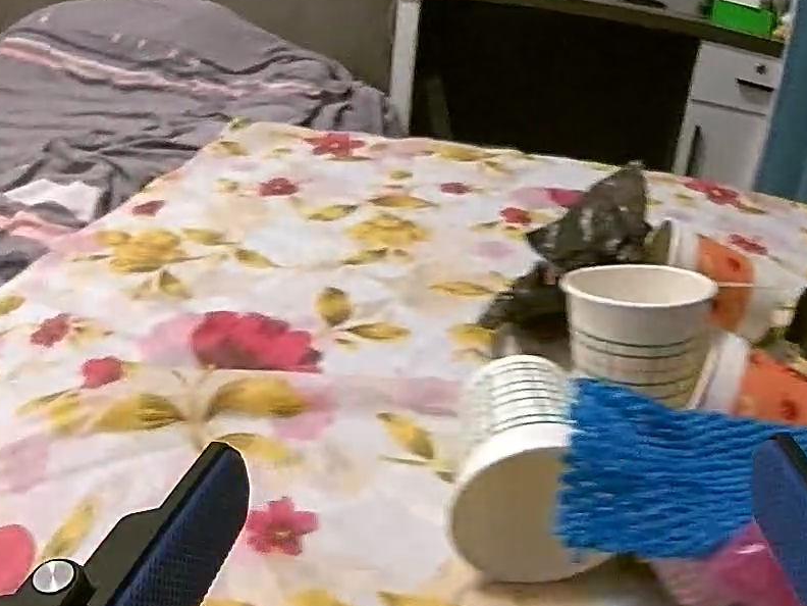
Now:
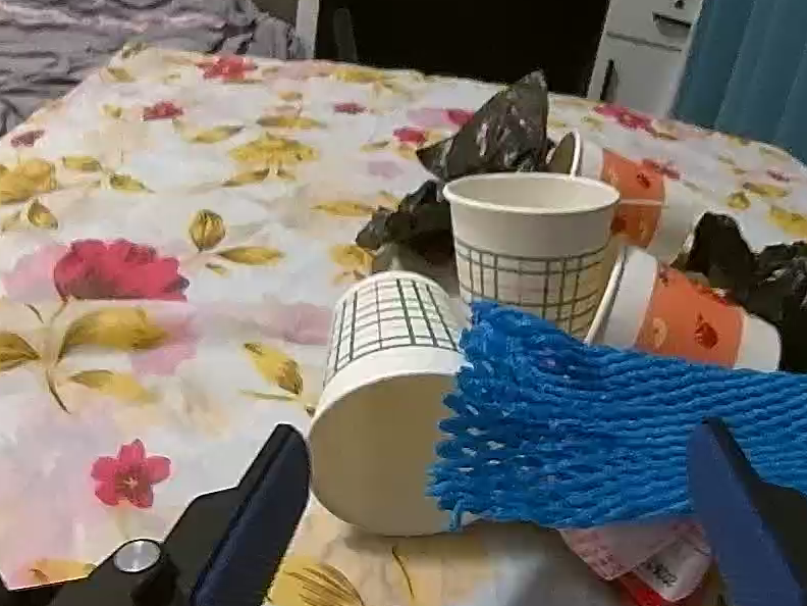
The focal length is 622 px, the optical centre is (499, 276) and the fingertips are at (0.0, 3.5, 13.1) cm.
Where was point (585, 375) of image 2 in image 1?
[674, 436]
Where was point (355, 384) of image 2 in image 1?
[497, 456]
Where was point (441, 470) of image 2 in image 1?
[563, 514]
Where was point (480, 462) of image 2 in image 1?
[592, 508]
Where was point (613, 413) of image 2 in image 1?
[700, 466]
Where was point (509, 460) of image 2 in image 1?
[616, 506]
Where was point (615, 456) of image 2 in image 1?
[705, 499]
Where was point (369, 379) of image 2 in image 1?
[509, 451]
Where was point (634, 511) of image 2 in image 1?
[722, 542]
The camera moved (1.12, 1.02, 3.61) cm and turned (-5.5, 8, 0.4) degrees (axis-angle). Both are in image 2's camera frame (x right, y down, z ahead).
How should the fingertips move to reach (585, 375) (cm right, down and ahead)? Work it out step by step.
Match in image 1: (674, 436)
Lens distortion: small
Without the rotation = (674, 436) rotated by (5.5, -8, -0.4) degrees = (582, 369)
Parallax in y = 369 − 375 = -6 px, too small to triangulate
Estimated depth ≈ 18.6 cm
Right of the camera = (x − centre x) × depth / focal length = (585 − 499) × 18.6 / 622 = 2.6 cm
Down from the camera = (y − centre y) × depth / focal length = (375 − 276) × 18.6 / 622 = 3.0 cm
From the fingertips = (right, down, depth) − fingertips = (2.6, 3.0, 18.6) − (0.0, 3.5, 13.1) = (2.6, -0.5, 5.5) cm
Between the fingers? no
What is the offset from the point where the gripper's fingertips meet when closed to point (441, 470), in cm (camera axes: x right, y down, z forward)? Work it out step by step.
Match in image 1: (563, 514)
Lens distortion: too large to triangulate
Estimated depth ≈ 14.7 cm
Right of the camera ≈ -1.4 cm
Down from the camera ≈ 4.8 cm
From the fingertips = (right, down, depth) − fingertips = (-1.4, 4.8, 14.7) − (0.0, 3.5, 13.1) = (-1.4, 1.3, 1.6) cm
Between the fingers? maybe
